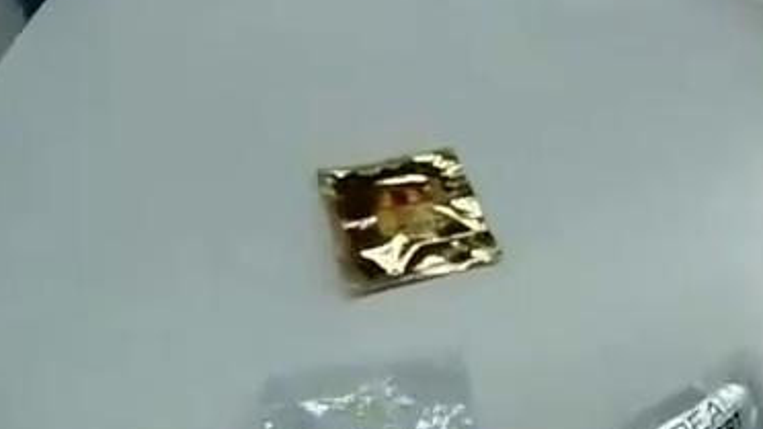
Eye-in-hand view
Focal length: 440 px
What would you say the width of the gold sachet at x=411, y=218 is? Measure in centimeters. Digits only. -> 6.3
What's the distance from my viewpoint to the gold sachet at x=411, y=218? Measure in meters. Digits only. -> 0.175
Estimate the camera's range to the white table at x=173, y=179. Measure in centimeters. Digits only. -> 19.2
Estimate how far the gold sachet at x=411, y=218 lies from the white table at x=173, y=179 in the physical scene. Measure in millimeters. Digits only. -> 114
